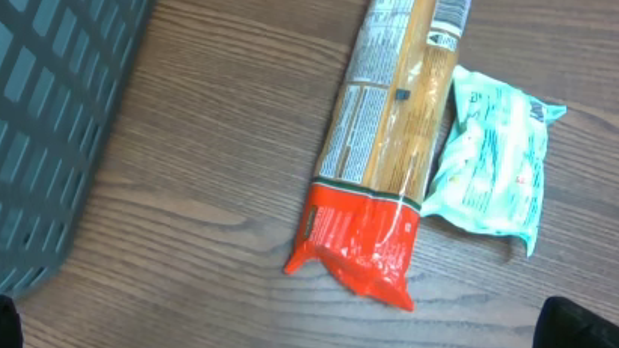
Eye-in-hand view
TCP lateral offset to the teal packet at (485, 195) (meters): right: 0.148
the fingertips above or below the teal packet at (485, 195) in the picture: below
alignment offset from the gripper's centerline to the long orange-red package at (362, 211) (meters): right: 0.063, down: 0.109
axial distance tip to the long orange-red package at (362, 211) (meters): 0.207
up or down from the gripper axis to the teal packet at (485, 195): down
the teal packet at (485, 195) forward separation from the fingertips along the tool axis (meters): 0.217
